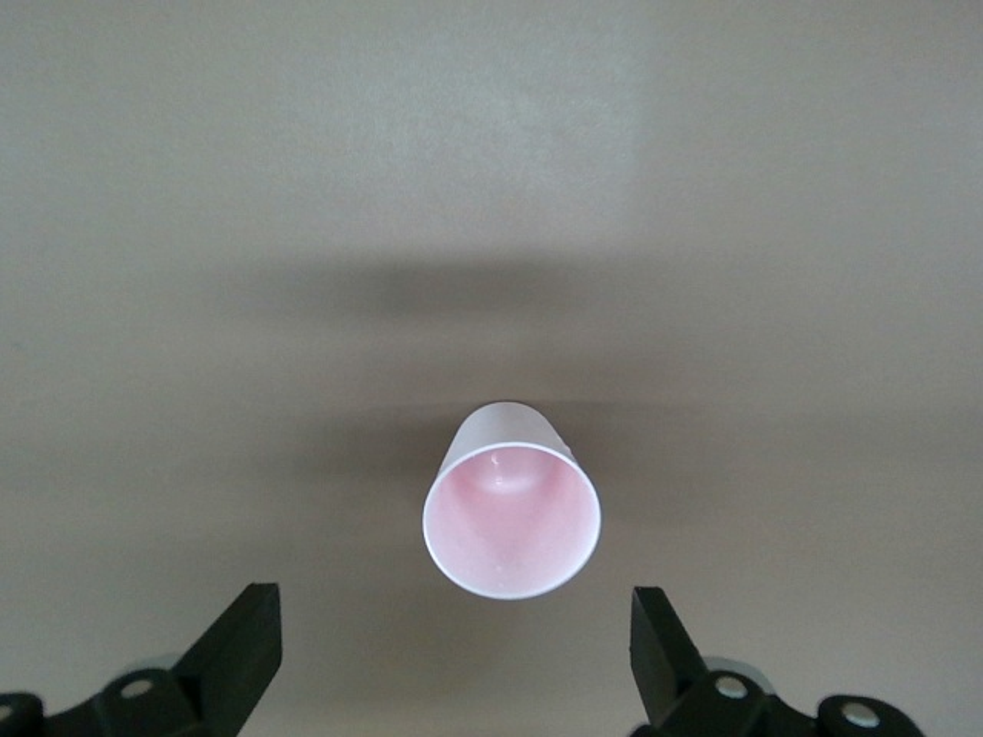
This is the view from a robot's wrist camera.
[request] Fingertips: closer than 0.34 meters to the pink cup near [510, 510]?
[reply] yes
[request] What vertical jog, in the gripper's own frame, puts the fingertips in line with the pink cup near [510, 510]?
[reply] down: 0.027 meters
